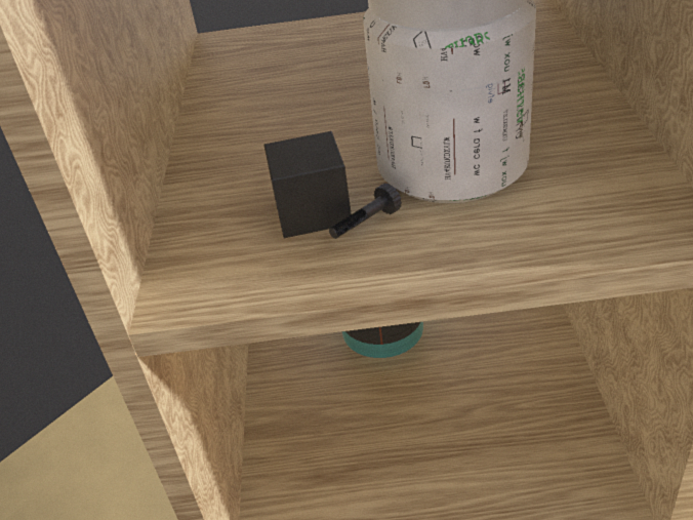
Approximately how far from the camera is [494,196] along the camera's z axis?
1.183 feet

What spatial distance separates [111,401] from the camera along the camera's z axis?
89.6 cm

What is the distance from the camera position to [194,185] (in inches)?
15.66

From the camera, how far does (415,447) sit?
517mm

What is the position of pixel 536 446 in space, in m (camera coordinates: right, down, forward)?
(0.127, 0.125, 0.506)

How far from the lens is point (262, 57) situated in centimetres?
51.3

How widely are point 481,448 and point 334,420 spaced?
105 millimetres

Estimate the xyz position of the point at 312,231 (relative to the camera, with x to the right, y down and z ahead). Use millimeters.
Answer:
(-16, -13, 353)

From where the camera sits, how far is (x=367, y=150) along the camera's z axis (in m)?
0.406

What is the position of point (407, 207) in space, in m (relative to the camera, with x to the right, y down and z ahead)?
(0.029, -0.025, 0.361)

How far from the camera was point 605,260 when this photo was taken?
1.039 feet

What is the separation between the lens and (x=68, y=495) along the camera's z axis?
79.9cm

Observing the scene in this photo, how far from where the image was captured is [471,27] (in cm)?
30.4

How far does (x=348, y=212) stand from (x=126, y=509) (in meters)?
0.558
